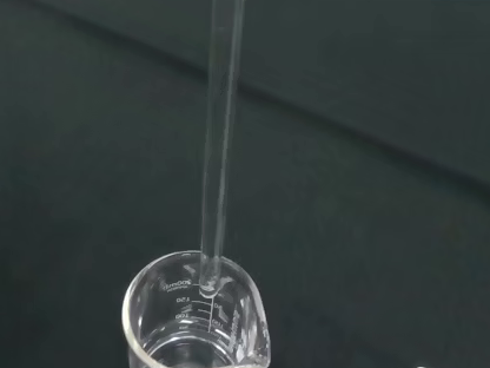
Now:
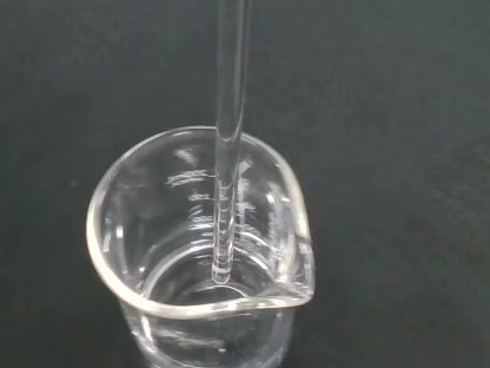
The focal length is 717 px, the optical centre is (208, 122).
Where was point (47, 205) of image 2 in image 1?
[56, 306]
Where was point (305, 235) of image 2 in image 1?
[265, 323]
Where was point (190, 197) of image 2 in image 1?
[177, 299]
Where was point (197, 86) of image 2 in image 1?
[167, 214]
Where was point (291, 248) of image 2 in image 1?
[254, 333]
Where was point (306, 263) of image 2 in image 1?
[266, 343]
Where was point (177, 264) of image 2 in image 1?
[164, 348]
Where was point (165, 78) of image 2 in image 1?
[142, 207]
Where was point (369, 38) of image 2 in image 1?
[292, 181]
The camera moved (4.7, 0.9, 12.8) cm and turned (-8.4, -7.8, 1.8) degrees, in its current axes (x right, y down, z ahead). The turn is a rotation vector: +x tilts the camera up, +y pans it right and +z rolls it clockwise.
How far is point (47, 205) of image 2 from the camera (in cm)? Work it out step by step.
Same point in image 1: (56, 306)
Lens distortion: small
Without the rotation = (56, 306) rotated by (8.4, 7.8, -1.8) degrees = (162, 198)
Disparity in x = 162 - 47 = 115 px
Pixels from centre = 162 - 208 = -46 px
Depth = (focal length × move right - pixels from centre × move ahead) / disparity = (717 × 4.7 - (-46) × 12.8) / 115 = (3369.9 - (-588.8)) / 115 = 3958.7 / 115 = 34.4 cm
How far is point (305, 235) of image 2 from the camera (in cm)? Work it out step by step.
Same point in image 1: (265, 323)
Lens distortion: small
Without the rotation = (265, 323) rotated by (8.4, 7.8, -1.8) degrees = (367, 213)
Disparity in x = 367 - 305 = 62 px
Pixels from centre = 367 - 208 = 159 px
Depth = (focal length × move right - pixels from centre × move ahead) / disparity = (717 × 4.7 - 159 × 12.8) / 62 = (3369.9 - 2035.2) / 62 = 1334.7 / 62 = 21.5 cm
